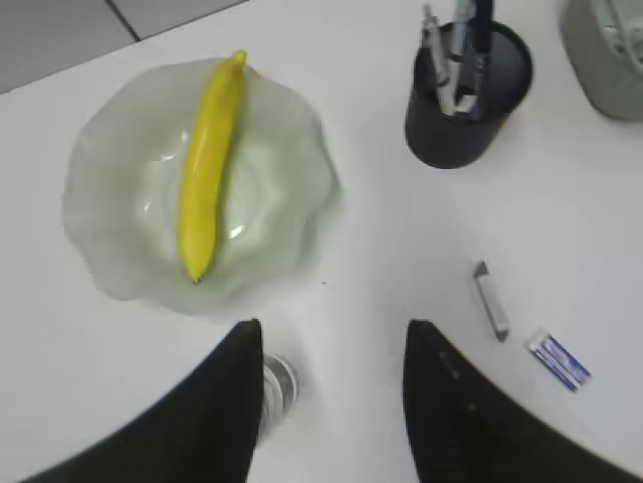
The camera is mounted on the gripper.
### In 3D, how far are the fingertips from the point at (558, 359) in centimetres? Roughly is fine. Digits only.
33

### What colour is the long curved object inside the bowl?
Yellow.

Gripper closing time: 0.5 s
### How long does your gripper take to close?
My gripper takes 0.5 s to close.

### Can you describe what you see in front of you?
I see a white tabletop with a pale green wavy-edged bowl holding a yellow banana-shaped object, a black cup of pens, a couple of small items on the right, a shiny cylindrical object, and my dark gripper fingers at the bottom.

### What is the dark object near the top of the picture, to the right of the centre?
It is a black cup holding pens or similar items.

